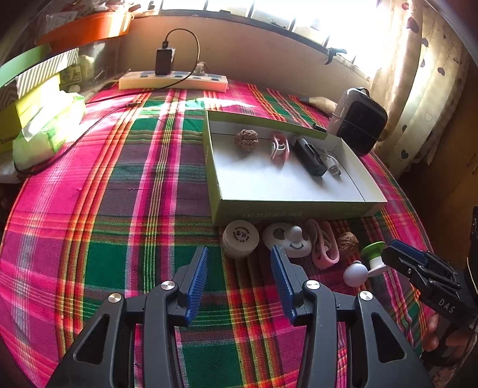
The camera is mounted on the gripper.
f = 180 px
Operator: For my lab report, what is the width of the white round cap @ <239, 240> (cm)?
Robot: around 2.6 centimetres
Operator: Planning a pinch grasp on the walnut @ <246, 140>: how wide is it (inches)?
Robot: around 1.1 inches
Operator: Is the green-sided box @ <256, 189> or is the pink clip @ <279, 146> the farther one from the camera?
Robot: the pink clip
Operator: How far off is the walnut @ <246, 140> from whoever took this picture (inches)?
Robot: around 8.2 inches
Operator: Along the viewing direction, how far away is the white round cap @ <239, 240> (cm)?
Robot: around 13.3 centimetres
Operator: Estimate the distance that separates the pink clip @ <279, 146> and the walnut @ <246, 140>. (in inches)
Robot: around 2.1 inches
